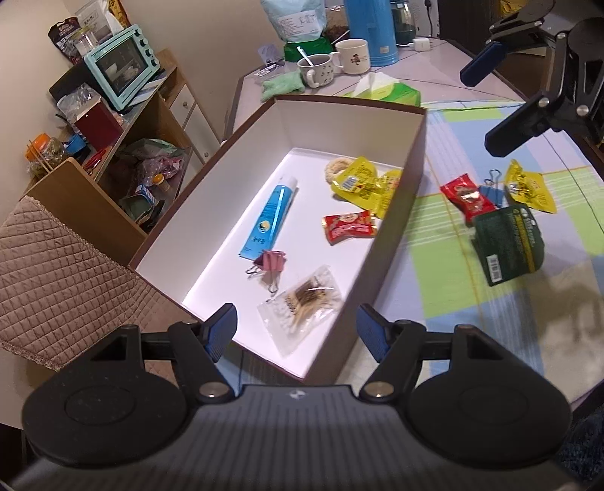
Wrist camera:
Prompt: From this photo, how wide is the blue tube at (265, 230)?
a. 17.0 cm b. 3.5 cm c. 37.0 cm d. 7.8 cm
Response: b

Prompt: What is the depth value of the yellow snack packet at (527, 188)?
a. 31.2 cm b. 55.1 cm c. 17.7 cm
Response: a

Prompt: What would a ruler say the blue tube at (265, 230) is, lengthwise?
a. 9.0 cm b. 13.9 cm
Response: b

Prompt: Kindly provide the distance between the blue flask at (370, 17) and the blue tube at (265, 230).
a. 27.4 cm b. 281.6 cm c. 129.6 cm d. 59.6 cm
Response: d

